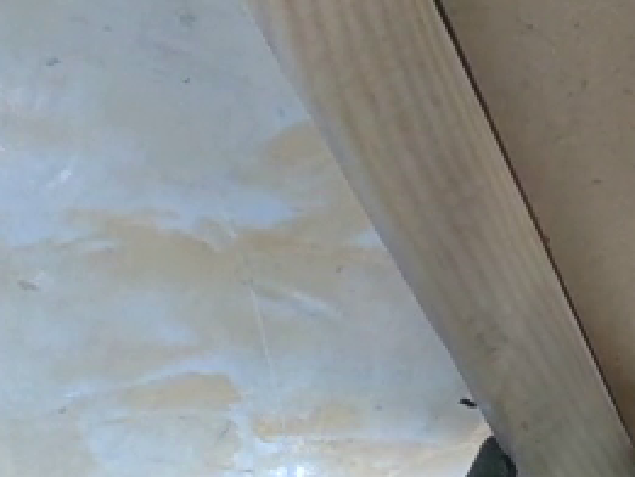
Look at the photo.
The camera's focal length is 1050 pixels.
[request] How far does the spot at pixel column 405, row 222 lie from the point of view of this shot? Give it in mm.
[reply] 128 mm
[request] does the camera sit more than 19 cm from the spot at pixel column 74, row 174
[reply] no
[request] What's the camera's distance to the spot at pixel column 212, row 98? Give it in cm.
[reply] 12 cm
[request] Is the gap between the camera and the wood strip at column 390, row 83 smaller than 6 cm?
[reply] no
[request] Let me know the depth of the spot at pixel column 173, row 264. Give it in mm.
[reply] 132 mm
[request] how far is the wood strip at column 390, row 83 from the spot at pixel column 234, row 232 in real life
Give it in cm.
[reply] 3 cm
